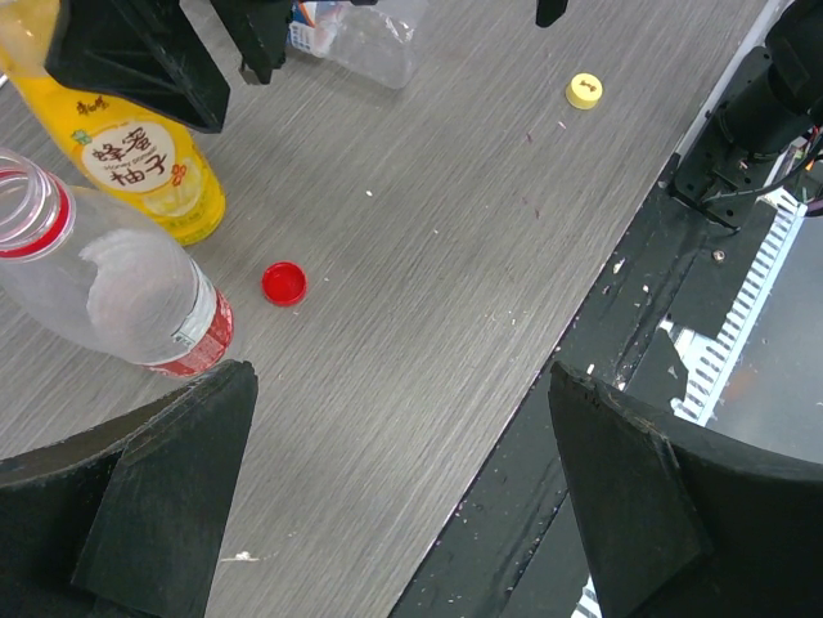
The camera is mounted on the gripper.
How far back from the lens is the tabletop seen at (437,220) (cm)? ~40.5 cm
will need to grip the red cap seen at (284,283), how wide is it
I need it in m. ~0.032 m
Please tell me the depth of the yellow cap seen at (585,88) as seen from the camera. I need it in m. ~0.446 m
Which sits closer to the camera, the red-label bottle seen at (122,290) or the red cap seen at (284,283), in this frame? the red-label bottle
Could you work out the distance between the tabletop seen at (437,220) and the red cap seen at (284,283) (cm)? ~13.0 cm
